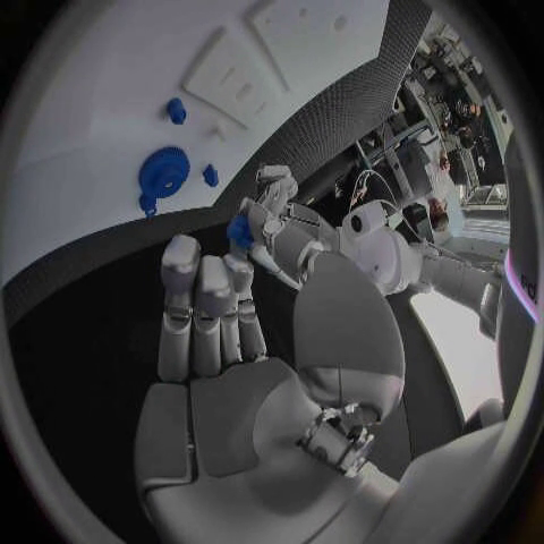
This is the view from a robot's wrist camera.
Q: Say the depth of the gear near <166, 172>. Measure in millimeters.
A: ~127 millimeters.
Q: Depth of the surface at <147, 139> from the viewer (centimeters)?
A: ~9.4 centimeters.
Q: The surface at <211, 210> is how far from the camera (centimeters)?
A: ~33.6 centimeters.
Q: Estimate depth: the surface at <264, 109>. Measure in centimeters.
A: ~15.0 centimeters.
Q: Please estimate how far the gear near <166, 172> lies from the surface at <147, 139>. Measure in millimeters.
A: ~36 millimeters.
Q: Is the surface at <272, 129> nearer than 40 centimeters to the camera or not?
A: Yes.
